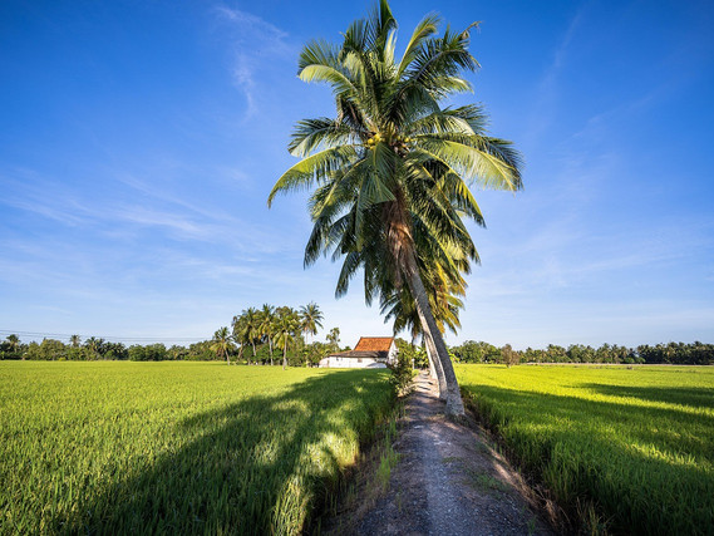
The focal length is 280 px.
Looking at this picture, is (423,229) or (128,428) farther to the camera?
(423,229)

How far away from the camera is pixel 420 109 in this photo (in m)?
7.00

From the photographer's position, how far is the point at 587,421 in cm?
631

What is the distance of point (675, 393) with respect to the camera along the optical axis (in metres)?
13.3

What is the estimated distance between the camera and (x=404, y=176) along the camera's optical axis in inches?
319

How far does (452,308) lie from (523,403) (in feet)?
45.1

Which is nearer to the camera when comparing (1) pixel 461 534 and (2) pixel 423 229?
(1) pixel 461 534

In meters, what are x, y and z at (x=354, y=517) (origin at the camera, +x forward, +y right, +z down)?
(3.36, -0.04, 2.98)

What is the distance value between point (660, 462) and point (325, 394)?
927cm

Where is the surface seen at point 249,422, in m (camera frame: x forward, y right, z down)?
(6.17, -2.40, 3.41)

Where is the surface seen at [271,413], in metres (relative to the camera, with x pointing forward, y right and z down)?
(7.20, -2.21, 3.75)

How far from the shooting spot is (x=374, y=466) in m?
4.88

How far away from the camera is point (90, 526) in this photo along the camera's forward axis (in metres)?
2.15

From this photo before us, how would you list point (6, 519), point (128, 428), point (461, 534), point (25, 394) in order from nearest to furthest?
1. point (6, 519)
2. point (461, 534)
3. point (128, 428)
4. point (25, 394)

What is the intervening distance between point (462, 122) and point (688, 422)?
8.76 meters

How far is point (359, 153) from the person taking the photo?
30.2ft

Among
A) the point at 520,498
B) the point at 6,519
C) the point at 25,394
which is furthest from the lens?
the point at 25,394

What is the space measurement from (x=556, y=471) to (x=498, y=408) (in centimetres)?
412

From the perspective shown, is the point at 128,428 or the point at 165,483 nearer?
the point at 165,483

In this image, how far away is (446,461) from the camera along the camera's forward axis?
459 cm

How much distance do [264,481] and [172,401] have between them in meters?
7.79

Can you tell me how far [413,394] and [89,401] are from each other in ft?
40.8

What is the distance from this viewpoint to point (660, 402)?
9979mm
